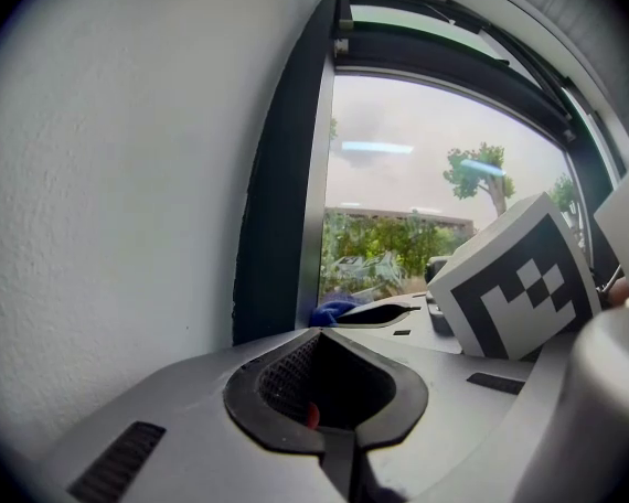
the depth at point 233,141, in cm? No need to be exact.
9
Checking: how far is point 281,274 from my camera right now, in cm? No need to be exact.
10
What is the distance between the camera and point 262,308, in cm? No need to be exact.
10
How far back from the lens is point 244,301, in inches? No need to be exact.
4
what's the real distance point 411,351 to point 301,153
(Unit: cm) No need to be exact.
13
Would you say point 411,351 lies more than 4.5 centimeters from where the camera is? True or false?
true
